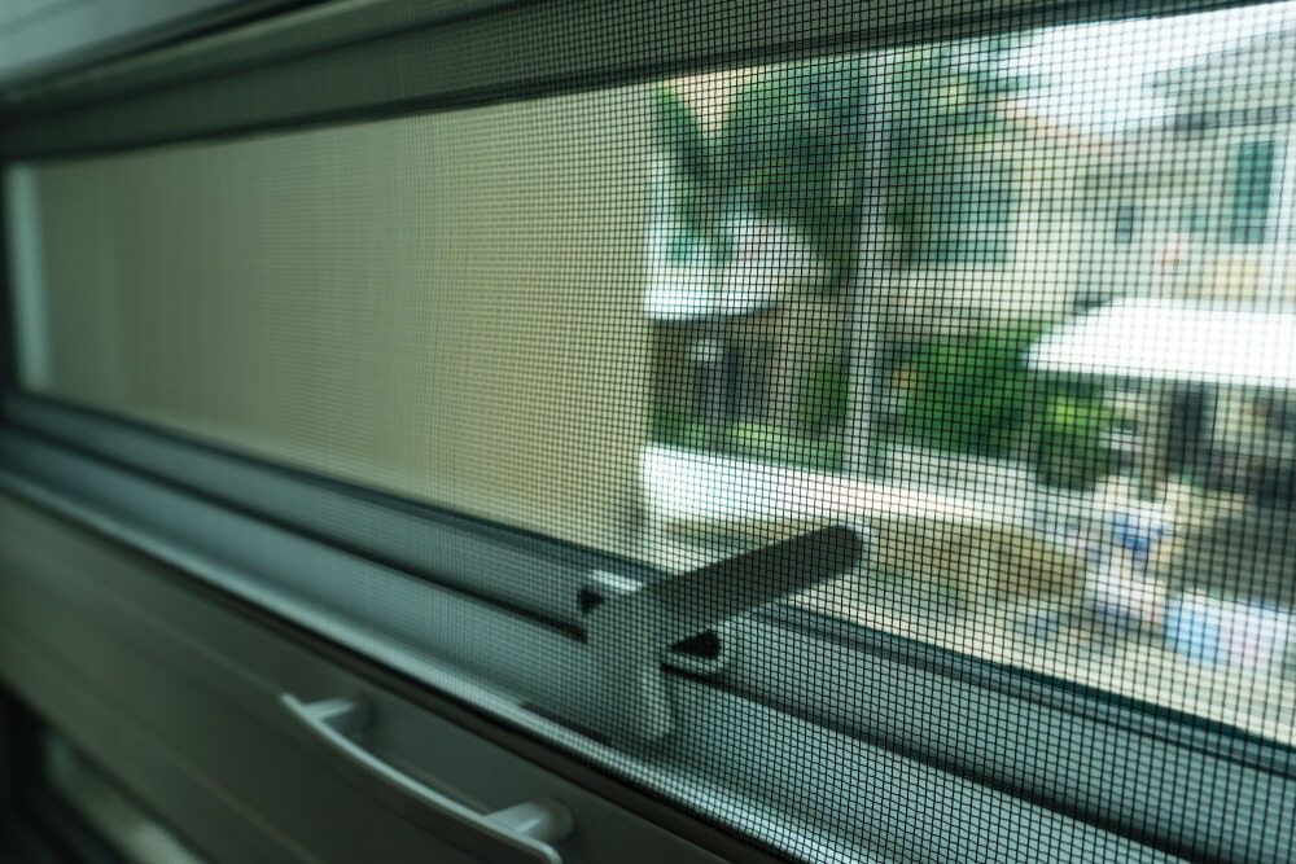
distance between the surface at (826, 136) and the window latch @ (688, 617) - 154 millimeters.
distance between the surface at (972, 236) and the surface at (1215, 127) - 63 millimeters.
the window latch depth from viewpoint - 386 millimeters.
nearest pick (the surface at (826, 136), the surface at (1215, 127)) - The surface at (1215, 127).
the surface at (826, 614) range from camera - 356 millimeters.
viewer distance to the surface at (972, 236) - 324 millimeters.
